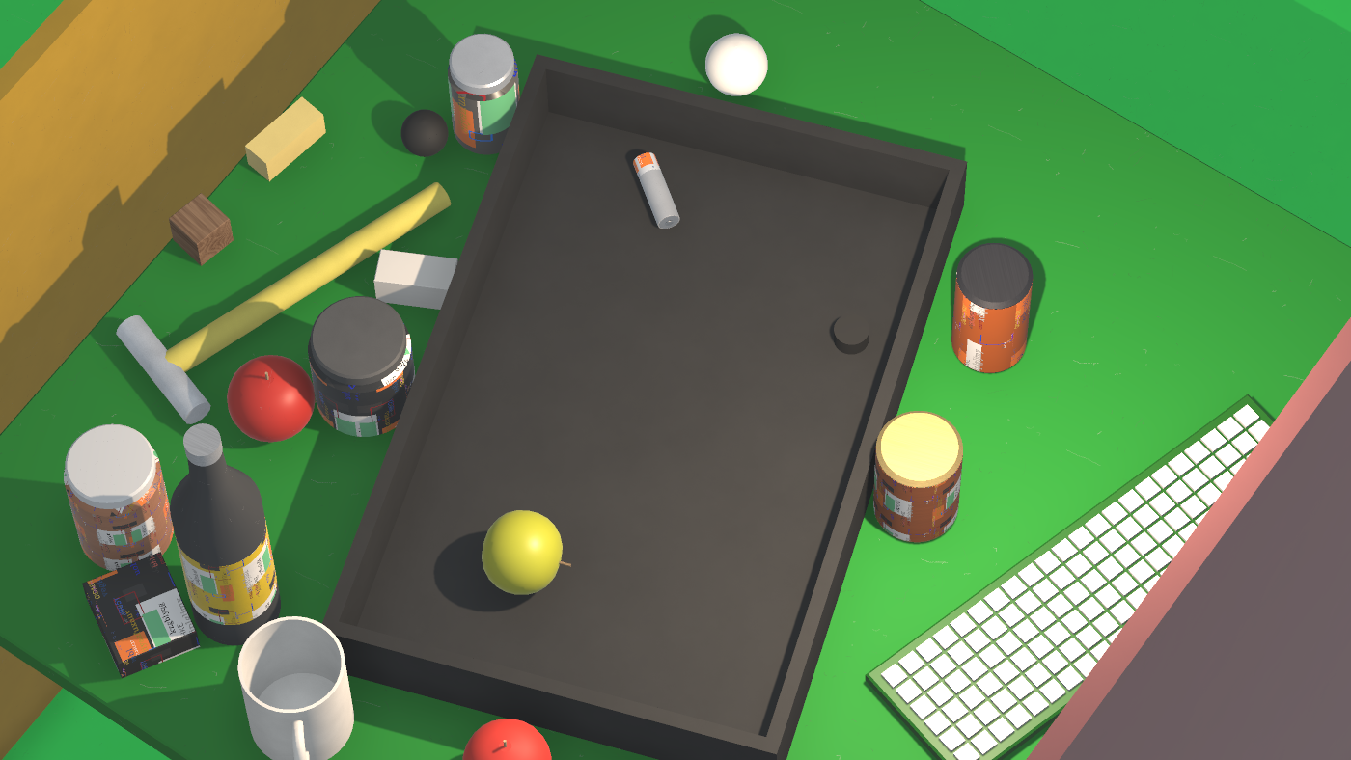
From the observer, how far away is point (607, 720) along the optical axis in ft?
13.148

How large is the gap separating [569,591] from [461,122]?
0.461 meters

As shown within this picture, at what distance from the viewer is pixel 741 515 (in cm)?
415.3

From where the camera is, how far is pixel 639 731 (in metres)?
4.007

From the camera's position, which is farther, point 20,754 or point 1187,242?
point 20,754

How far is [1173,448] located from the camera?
13.675 feet

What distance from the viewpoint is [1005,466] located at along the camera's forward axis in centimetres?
417.7

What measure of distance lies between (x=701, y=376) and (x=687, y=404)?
30 millimetres

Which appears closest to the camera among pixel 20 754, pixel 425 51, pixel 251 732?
pixel 251 732

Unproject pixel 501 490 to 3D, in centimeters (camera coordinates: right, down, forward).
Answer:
(-15.1, 9.6, 416.8)

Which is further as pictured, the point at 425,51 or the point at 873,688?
the point at 425,51

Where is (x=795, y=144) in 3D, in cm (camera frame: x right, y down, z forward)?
(10.7, -21.0, 427.7)

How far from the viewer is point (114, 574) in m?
4.103

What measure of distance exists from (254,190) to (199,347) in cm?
18.2

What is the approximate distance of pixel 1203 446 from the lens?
13.675 feet

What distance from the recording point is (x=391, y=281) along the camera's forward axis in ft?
13.881

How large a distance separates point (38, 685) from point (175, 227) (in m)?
0.732

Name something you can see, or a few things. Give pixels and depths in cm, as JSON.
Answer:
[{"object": "keyboard", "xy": [1060, 604], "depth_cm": 409.2}, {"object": "jar", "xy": [361, 366], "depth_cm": 411.2}]
